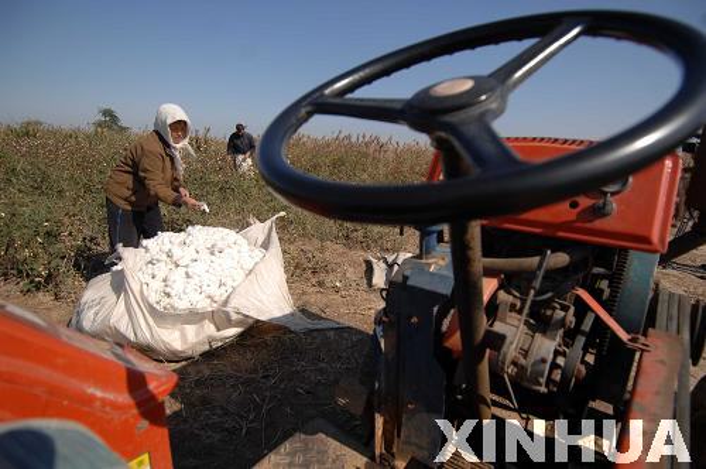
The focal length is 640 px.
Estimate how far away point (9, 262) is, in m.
4.352
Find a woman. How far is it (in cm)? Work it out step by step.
Location: (148, 180)
Opposite edges: (113, 249), (181, 109)
Span in pixels = √((181 − 113)² + (249 − 109)²) = 156 px
Physical span ≈ 100.4 cm
Depth = focal length × physical span ÷ span in pixels = 640 × 100.4 ÷ 156 = 411.9 cm
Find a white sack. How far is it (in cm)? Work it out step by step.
Location: (191, 327)
Opposite edges: (69, 324), (338, 324)
Span in pixels = 338 − 69 = 269 px
Physical span ≈ 138.0 cm
Depth = focal length × physical span ÷ span in pixels = 640 × 138.0 ÷ 269 = 328.3 cm
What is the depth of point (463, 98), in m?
1.488
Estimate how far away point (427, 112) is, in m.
1.511
